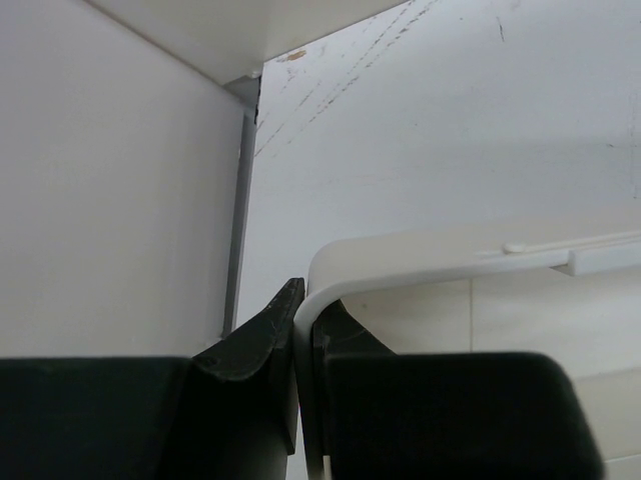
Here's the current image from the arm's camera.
depth of the point at (61, 107) (millimeters): 411
the point at (37, 344)–the point at (59, 319) distance (millimeters): 30
estimated depth of the point at (464, 67) (millimeters): 335
camera depth of the point at (513, 116) (millimeters): 302
measured depth of the point at (59, 319) (millimeters): 405
